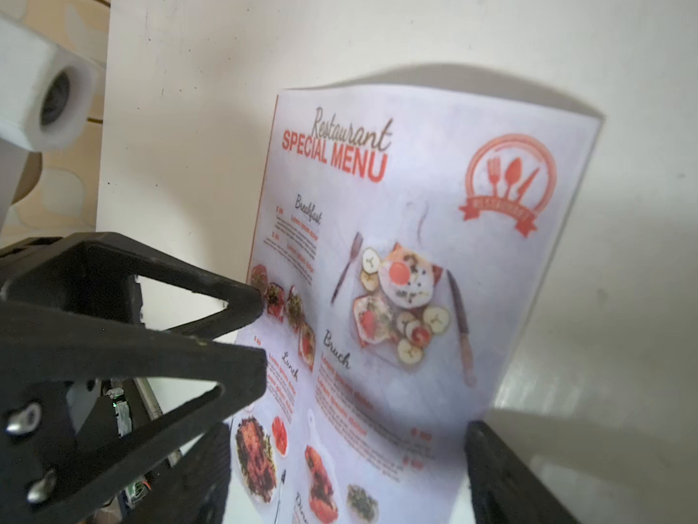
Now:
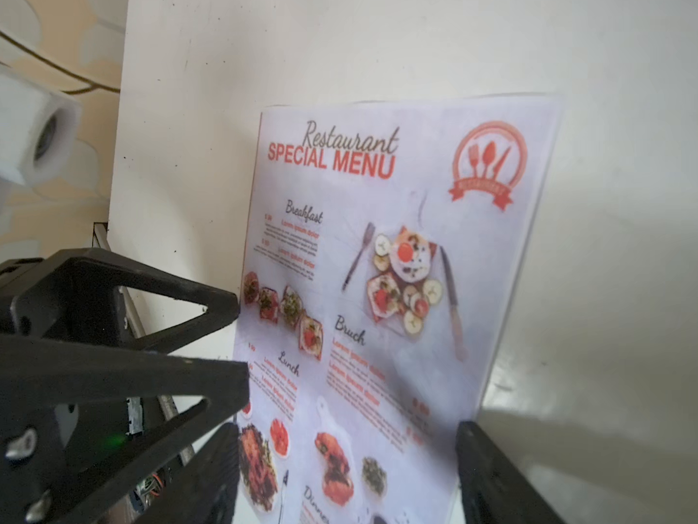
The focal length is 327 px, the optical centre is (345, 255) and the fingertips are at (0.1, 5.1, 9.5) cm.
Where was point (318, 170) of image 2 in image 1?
[321, 164]
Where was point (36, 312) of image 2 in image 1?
[38, 299]
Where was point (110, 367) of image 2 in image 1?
[119, 344]
